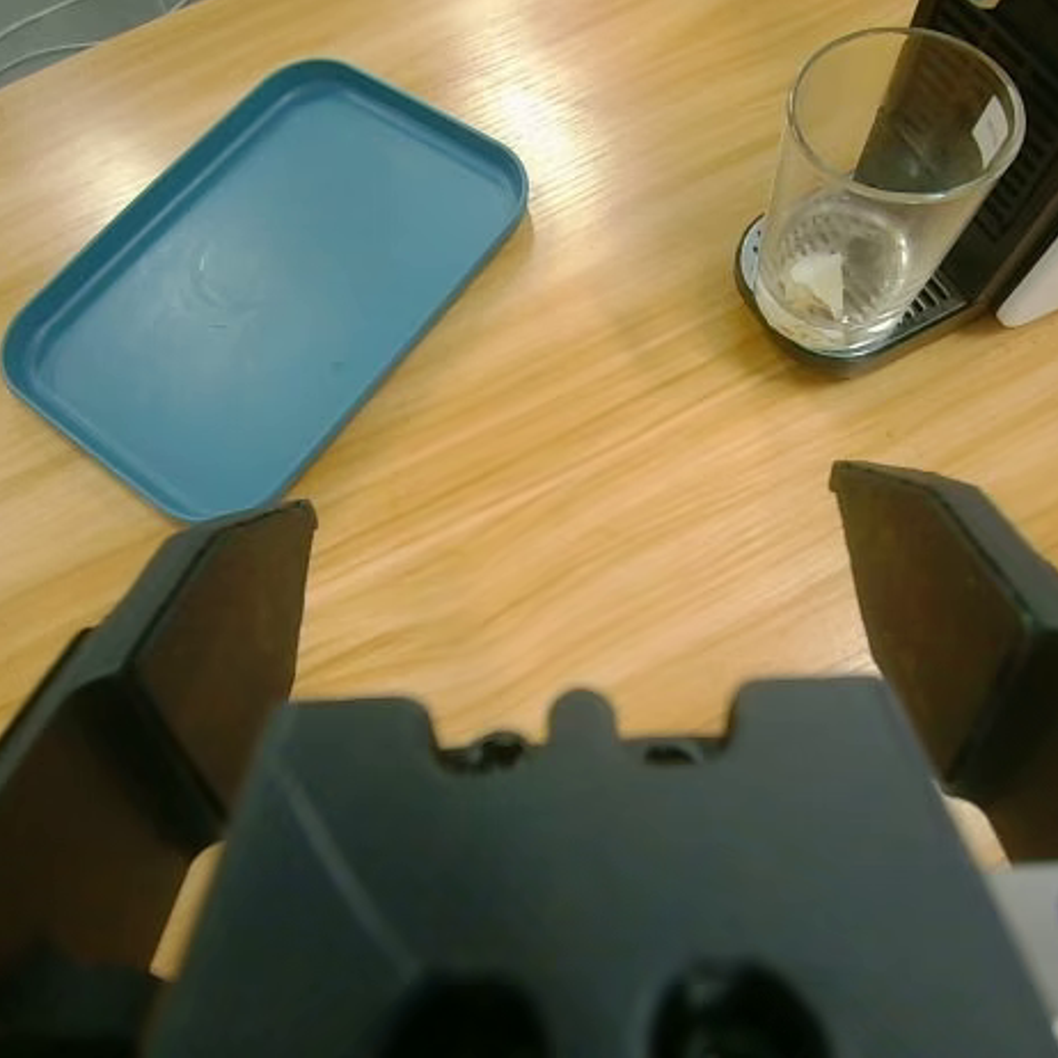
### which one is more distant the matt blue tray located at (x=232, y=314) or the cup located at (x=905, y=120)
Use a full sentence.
Between the matt blue tray located at (x=232, y=314) and the cup located at (x=905, y=120), the one lying at greater depth is the matt blue tray.

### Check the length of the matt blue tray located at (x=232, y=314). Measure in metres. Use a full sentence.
Tip to tip, the matt blue tray located at (x=232, y=314) measures about 0.239 m.

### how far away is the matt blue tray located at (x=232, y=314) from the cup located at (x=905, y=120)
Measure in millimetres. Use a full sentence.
In the real scene, the cup located at (x=905, y=120) and the matt blue tray located at (x=232, y=314) are separated by 301 mm, point to point.

